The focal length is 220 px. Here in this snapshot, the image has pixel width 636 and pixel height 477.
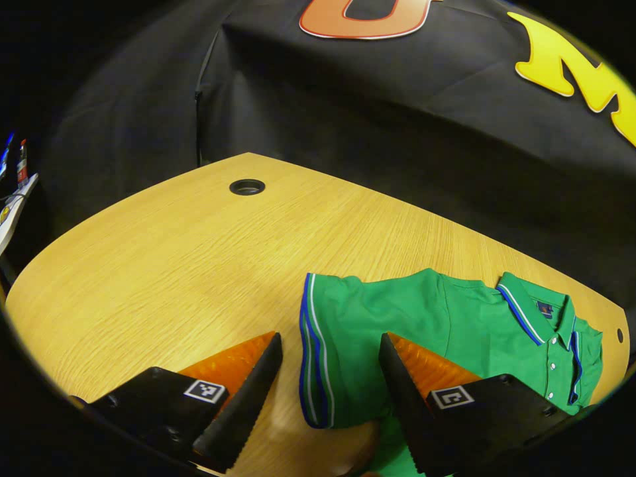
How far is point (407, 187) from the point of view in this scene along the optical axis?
31.6cm

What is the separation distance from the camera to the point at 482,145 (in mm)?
212

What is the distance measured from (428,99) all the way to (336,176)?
8.90 inches

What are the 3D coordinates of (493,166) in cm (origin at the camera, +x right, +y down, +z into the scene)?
(26.2, -12.5, 22.0)

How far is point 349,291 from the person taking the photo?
0.162 meters

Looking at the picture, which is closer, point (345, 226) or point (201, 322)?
point (201, 322)

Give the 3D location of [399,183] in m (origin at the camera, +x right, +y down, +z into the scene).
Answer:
(0.132, -0.104, 0.319)

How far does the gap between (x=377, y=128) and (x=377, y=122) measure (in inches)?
0.50

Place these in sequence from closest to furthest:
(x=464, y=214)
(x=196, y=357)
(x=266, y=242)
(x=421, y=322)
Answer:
(x=196, y=357) < (x=421, y=322) < (x=266, y=242) < (x=464, y=214)

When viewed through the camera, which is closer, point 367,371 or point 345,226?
point 367,371

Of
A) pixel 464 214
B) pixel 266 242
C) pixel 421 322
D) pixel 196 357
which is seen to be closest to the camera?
pixel 196 357

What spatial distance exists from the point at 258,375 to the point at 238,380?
0.012 m

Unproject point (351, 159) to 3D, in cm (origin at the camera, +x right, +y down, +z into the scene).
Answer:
(5.6, -15.4, 33.7)

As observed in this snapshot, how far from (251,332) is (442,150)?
0.344m

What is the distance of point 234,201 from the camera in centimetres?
25.9

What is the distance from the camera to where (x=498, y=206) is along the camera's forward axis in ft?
0.805

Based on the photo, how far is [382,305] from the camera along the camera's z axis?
15.3 cm

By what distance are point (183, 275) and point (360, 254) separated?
0.166 m

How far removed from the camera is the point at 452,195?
282mm

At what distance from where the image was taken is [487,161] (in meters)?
0.221

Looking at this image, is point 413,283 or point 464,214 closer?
point 413,283

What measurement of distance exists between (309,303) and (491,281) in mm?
225

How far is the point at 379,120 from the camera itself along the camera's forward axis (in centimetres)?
27.4
